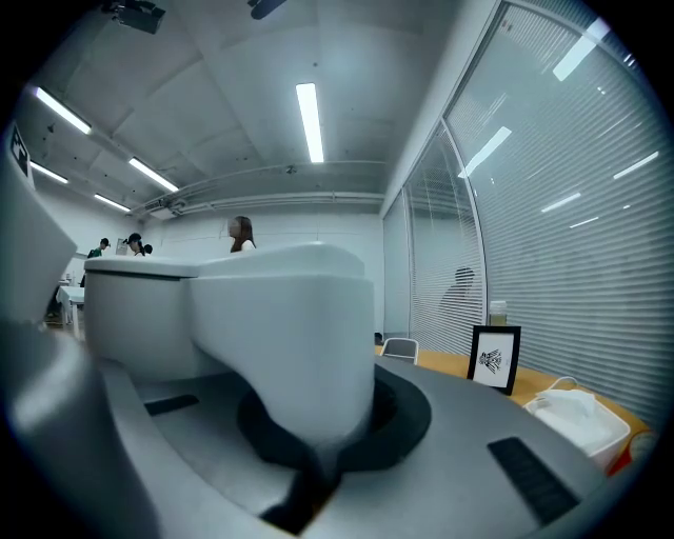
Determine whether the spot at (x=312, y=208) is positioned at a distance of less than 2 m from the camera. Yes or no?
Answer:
no
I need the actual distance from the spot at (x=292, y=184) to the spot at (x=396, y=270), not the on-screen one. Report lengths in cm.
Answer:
287 cm
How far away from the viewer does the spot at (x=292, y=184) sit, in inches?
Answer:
128 in
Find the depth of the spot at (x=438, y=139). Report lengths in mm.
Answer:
1031 mm
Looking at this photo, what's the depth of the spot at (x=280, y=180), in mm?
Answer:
3267 mm
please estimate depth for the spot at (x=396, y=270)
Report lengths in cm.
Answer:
233 cm
